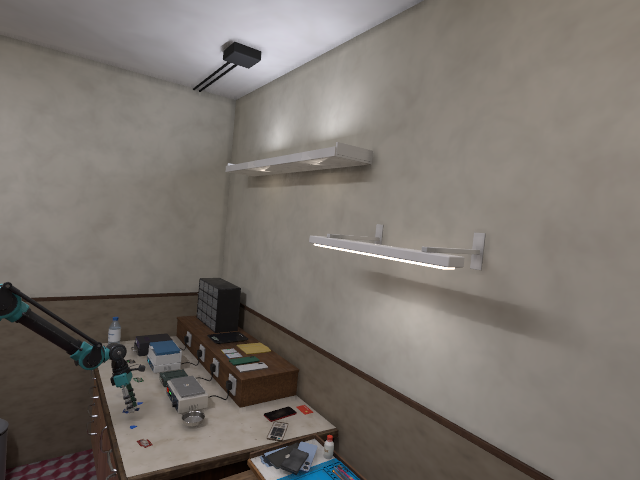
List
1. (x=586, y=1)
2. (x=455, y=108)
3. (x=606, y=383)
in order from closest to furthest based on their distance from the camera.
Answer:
(x=606, y=383)
(x=586, y=1)
(x=455, y=108)

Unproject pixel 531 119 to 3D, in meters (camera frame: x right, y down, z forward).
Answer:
(0.622, -0.355, 1.111)

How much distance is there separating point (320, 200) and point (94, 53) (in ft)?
5.549

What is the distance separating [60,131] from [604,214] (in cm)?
278.6

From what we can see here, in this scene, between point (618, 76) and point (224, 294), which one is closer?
point (618, 76)

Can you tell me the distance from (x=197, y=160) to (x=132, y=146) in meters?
0.447

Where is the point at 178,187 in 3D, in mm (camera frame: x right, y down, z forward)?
(-1044, -387, 2785)

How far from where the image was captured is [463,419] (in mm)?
1245

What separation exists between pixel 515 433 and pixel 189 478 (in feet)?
3.827

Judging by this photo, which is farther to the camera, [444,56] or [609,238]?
[444,56]

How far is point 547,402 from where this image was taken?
1.040 m

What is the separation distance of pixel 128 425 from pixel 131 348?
88.4cm

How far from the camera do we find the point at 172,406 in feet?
5.766

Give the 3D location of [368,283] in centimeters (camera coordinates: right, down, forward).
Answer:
(21.1, 18.9, 164.4)

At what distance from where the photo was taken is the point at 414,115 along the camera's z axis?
4.845 feet

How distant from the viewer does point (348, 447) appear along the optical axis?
5.550 feet

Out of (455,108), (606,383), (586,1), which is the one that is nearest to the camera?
(606,383)

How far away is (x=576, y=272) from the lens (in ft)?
3.274

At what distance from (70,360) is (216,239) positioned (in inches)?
49.29

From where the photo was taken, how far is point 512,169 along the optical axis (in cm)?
115.0

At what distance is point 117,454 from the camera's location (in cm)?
143.1

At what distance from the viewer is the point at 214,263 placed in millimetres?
2996

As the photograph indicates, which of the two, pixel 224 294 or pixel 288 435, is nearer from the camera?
pixel 288 435
